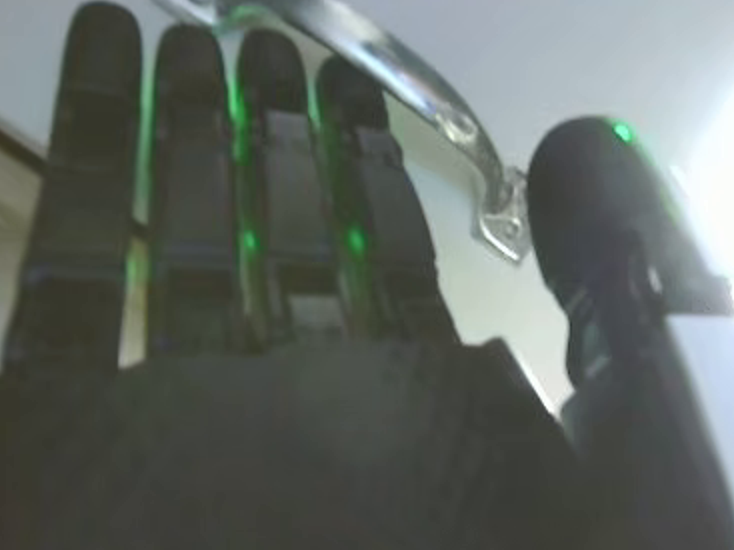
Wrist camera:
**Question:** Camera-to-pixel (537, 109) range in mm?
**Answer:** The camera is 239 mm from pixel (537, 109).

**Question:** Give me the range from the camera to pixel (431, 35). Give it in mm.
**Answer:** I'd say 233 mm.

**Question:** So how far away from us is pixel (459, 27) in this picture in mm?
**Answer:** Roughly 236 mm from the viewpoint.

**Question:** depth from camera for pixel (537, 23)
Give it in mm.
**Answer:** Maybe 243 mm.

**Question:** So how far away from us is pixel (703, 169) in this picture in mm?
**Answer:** Estimated at 252 mm.

